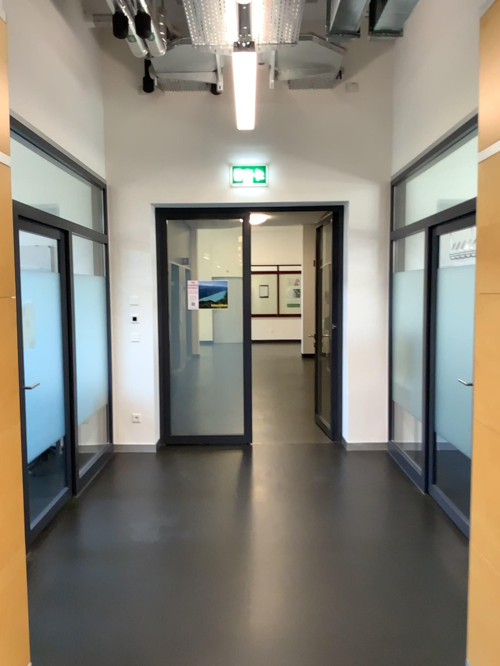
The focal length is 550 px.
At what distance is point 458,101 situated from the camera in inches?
140

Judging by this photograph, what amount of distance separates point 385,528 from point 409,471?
1084mm

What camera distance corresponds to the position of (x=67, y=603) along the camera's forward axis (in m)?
2.84

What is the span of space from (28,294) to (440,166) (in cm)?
300

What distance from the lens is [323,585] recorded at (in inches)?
117

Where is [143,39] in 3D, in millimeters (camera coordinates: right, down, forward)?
(-743, -2017, 3879)

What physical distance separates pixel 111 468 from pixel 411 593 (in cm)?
294

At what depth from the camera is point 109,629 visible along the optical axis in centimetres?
261

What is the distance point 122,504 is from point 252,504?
972 mm

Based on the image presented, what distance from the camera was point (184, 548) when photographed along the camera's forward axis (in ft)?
11.2

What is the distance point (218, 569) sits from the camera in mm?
3146

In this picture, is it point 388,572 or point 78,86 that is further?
point 78,86

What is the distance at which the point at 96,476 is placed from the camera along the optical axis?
473cm

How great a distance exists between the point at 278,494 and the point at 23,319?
225cm

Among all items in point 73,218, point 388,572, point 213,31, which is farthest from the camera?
point 73,218

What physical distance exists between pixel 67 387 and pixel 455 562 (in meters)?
2.89

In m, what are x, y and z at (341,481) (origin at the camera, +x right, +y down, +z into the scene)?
(0.75, 1.27, 4.50)

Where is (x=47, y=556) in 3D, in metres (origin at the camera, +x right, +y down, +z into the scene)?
(-1.22, 1.40, 3.33)

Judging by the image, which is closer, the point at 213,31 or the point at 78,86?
the point at 213,31

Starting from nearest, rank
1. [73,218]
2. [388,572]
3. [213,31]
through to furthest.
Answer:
[388,572], [213,31], [73,218]

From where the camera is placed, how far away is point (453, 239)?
12.6 feet

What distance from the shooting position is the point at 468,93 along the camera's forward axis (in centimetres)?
339
